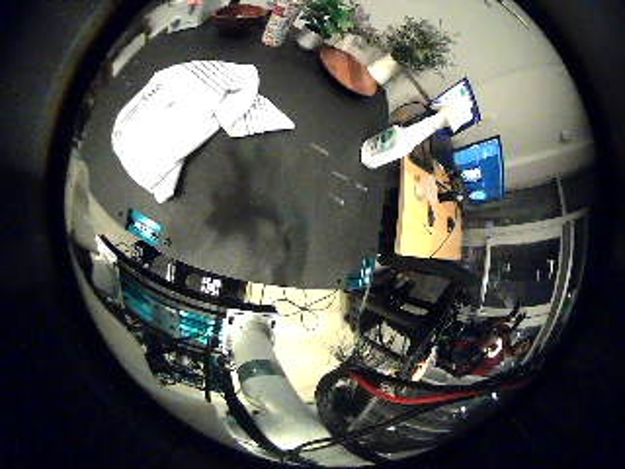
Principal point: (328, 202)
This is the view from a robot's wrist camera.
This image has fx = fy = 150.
Operator: Tell me how far into the scene the white spray bottle at pixel <399, 139> sits, measured from the camera.
Robot: roughly 0.315 meters
Operator: Say which is more distant from the camera: the point at <368, 323> or the point at <250, 204>.
Robot: the point at <368, 323>
Operator: How far back from the lens is the point at <268, 124>?
Robot: roughly 0.271 meters
Operator: Can you estimate how far the dark table at pixel <282, 210> is from the point at <413, 75>?
Robot: roughly 0.863 meters
Operator: What's the range from the camera to the dark table at pixel <282, 210>?
Robot: roughly 0.283 meters
